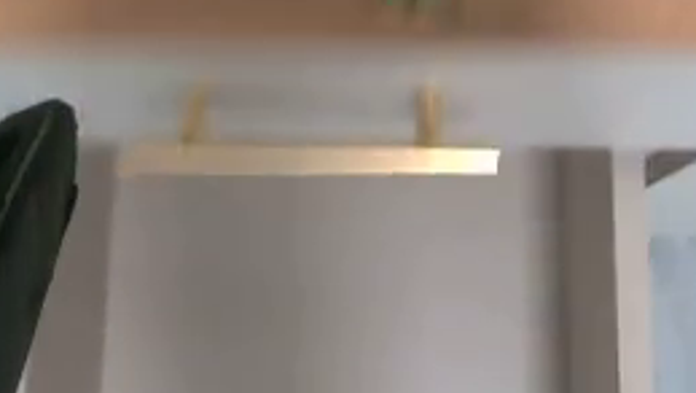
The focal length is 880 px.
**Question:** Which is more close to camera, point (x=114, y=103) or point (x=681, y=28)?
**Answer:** Point (x=681, y=28)

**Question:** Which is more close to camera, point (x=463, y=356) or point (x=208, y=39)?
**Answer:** Point (x=208, y=39)

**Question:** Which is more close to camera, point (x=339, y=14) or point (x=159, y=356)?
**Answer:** Point (x=339, y=14)

